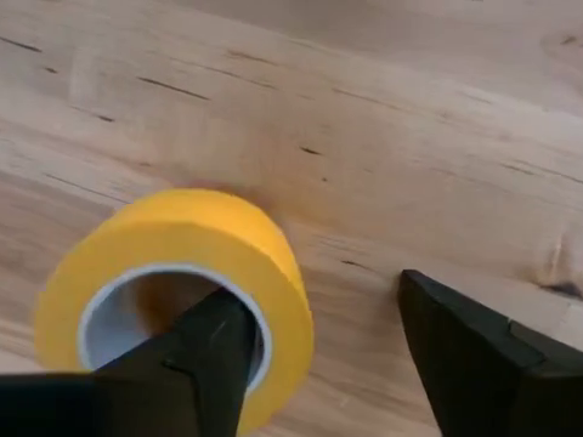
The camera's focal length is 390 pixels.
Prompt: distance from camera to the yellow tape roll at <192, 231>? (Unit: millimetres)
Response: Around 79 mm.

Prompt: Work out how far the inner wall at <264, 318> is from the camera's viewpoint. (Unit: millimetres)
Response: Around 84 mm.

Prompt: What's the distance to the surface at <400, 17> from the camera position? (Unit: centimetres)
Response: Around 9.7 cm.

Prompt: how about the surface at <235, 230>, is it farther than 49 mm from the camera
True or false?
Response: True.

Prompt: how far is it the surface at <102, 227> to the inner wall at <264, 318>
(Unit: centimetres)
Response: Around 4.1 cm.

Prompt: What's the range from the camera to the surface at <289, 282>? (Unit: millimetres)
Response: Around 83 mm.

